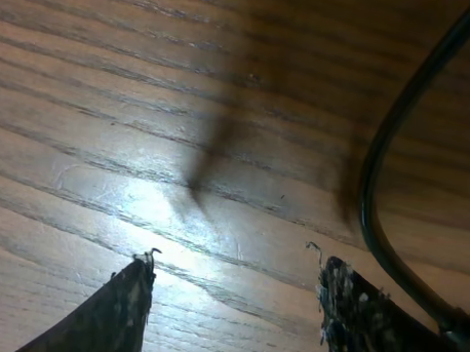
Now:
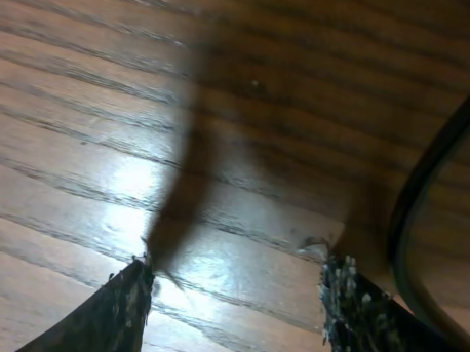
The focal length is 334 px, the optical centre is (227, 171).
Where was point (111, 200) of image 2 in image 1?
[133, 173]
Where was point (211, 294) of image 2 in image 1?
[215, 255]
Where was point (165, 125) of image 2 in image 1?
[180, 110]
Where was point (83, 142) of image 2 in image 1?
[112, 123]
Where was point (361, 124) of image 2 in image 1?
[334, 108]
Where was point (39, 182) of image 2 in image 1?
[73, 157]
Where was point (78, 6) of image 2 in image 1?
[115, 16]
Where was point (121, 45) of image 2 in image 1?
[147, 46]
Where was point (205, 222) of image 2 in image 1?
[211, 190]
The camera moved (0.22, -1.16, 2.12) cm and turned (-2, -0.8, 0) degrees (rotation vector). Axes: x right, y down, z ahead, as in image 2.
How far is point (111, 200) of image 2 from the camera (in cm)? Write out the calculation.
Match in image 1: (133, 173)
Lens distortion: small
With the camera's turn undone = (133, 173) rotated by (2, 0.8, 0) degrees = (138, 161)
Shift in y = 161 - 200 = -39 px
Pixels from centre = 161 - 171 = -10 px
Depth = (focal length * move down - pixels from centre * move ahead) / shift = (334 * (-1.16) - (-10) * 2.12) / (-39) = (-387.44 - (-21.2)) / (-39) = -366.24 / (-39) = 9.4 cm
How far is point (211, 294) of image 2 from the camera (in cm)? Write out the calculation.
Match in image 1: (215, 255)
Lens distortion: small
With the camera's turn undone = (215, 255) rotated by (2, 0.8, 0) degrees = (220, 243)
Shift in y = 243 - 294 = -51 px
Pixels from centre = 243 - 171 = 72 px
Depth = (focal length * move down - pixels from centre * move ahead) / shift = (334 * (-1.16) - 72 * 2.12) / (-51) = (-387.44 - 152.64) / (-51) = -540.08 / (-51) = 10.6 cm
